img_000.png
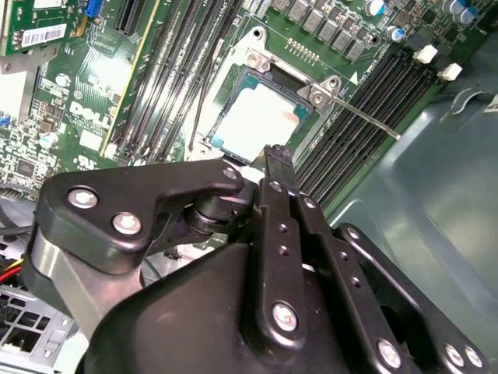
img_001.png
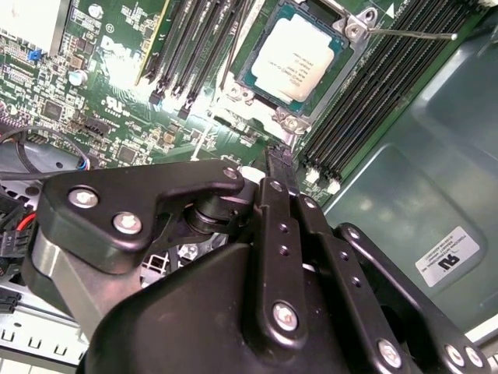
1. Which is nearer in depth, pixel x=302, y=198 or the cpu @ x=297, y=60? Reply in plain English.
Pixel x=302, y=198.
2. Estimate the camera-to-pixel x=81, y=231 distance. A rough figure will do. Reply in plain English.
Around 6 cm.
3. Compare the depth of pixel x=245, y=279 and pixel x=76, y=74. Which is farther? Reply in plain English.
That's pixel x=76, y=74.
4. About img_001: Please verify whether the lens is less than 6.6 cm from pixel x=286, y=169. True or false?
false
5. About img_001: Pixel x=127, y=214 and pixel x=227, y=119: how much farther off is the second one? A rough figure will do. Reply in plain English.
Approximately 15 cm.
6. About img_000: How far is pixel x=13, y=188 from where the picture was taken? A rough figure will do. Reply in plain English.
23 cm.
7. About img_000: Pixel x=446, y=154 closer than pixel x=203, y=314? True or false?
false
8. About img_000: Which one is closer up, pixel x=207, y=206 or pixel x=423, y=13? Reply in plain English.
Pixel x=207, y=206 sits closer.
